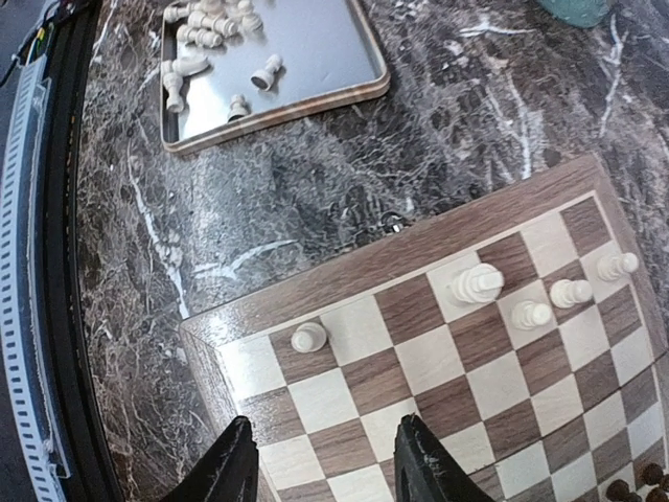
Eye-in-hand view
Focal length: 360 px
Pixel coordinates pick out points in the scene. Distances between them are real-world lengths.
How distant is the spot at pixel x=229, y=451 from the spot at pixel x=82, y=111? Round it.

34 cm

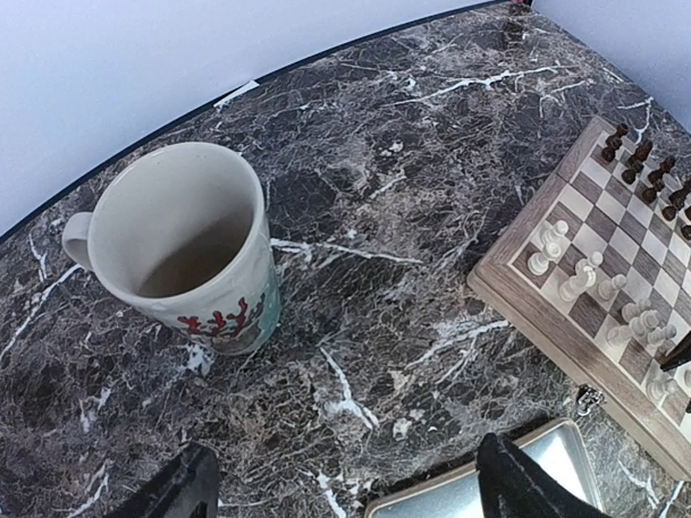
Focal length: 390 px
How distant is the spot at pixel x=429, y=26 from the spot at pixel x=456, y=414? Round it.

50 cm

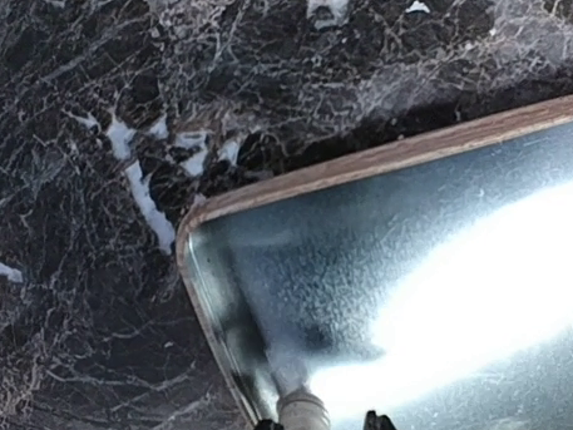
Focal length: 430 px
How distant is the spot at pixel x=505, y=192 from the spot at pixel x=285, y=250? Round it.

6 cm

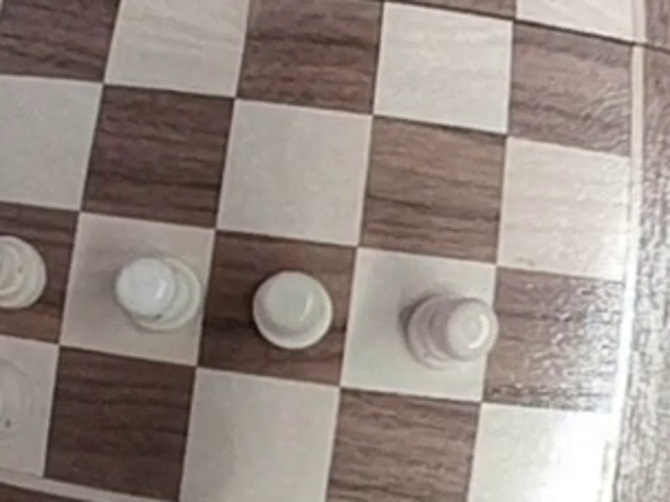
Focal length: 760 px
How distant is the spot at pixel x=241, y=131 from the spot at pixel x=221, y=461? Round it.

7 cm

